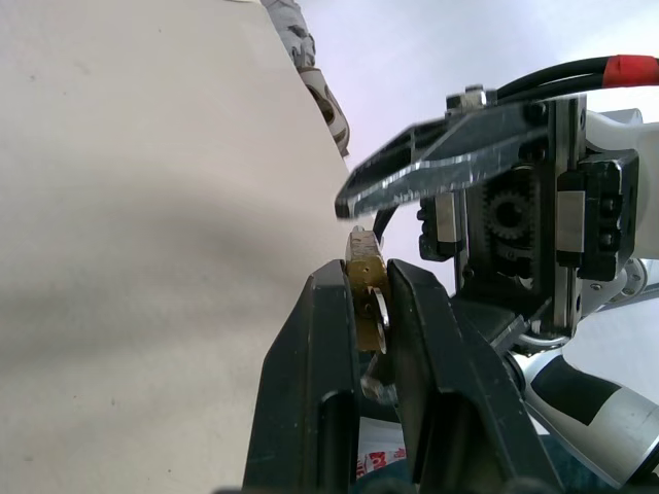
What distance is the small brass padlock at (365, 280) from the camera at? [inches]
3.7
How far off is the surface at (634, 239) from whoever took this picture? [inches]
5.6
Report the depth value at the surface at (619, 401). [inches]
12.0
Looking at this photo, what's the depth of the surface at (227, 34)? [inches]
17.4
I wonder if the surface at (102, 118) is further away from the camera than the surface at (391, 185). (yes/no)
Yes.
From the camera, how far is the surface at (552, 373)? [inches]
13.0
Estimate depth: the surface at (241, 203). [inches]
13.8
